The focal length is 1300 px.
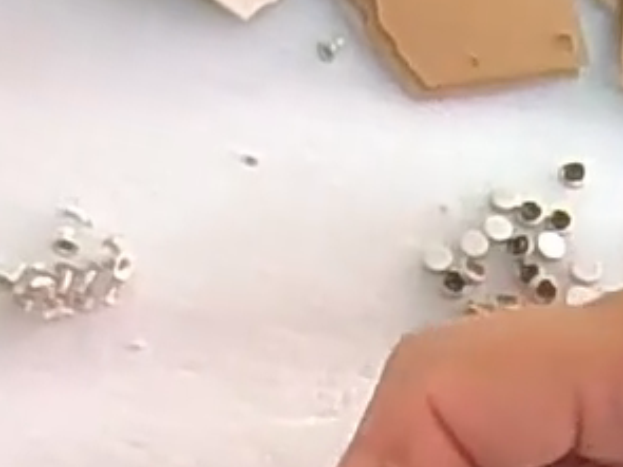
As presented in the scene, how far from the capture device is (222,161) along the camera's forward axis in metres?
0.318

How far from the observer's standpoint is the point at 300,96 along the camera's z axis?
0.327m

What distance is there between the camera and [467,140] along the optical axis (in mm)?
320

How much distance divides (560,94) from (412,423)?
16.4 centimetres

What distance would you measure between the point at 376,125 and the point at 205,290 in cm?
6.1

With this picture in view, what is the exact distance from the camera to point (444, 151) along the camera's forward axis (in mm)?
319

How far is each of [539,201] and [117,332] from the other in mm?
104

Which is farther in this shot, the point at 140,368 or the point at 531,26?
the point at 531,26

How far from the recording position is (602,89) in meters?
0.327

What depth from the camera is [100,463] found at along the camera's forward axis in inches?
11.18

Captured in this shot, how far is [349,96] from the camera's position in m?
0.327

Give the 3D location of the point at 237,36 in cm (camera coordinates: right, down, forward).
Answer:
(-1.9, -5.0, 33.5)

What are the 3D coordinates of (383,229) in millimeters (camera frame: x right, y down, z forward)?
(17, -1, 308)

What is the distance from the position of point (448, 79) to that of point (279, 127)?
0.144ft

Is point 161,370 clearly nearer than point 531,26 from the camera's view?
Yes

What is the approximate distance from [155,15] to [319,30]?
0.139 feet

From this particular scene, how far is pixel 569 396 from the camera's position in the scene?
175mm

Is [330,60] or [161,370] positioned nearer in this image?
[161,370]

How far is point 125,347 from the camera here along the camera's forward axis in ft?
0.971

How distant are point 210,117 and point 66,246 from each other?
0.050 m

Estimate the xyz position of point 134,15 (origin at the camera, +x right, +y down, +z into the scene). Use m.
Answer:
(-0.045, -0.055, 0.338)
